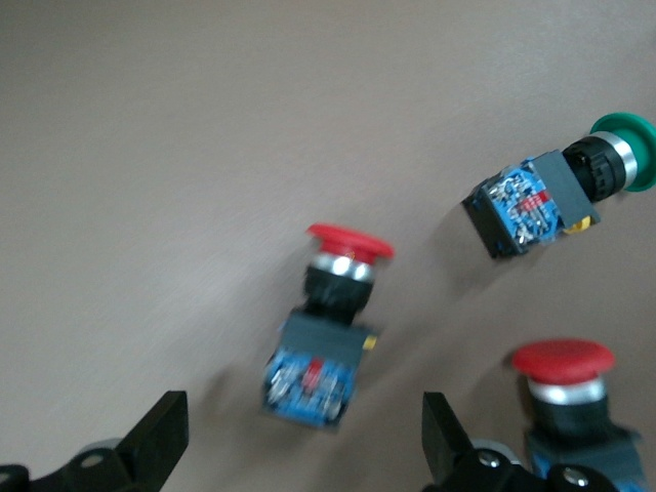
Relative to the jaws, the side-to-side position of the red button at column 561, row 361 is 11 centimetres right.
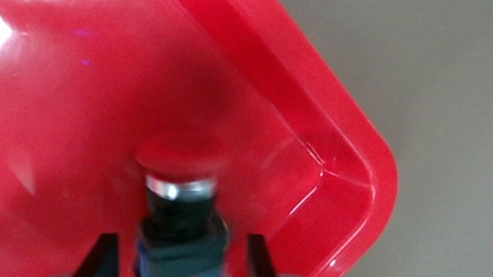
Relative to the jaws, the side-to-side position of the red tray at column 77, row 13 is 4 centimetres left.
